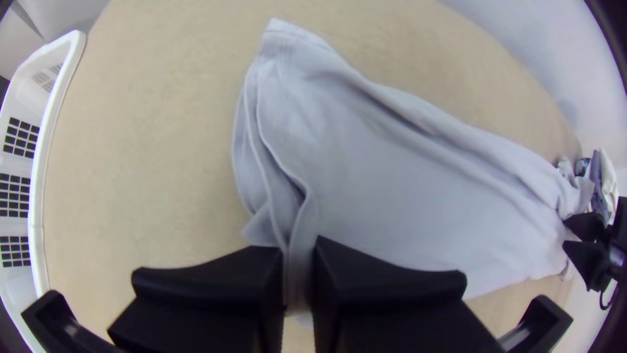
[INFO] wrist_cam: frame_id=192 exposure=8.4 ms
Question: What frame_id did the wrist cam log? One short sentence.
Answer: The wrist cam logged frame_id 192.

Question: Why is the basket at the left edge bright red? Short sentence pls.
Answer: The basket at the left edge is white, not red.

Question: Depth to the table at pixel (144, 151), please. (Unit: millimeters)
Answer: It's roughly 131 millimetres from the lens.

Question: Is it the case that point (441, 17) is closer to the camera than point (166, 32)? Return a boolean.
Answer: false

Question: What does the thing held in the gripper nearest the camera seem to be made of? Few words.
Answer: Soft fabric

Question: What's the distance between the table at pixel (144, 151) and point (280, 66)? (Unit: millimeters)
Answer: About 111 millimetres.

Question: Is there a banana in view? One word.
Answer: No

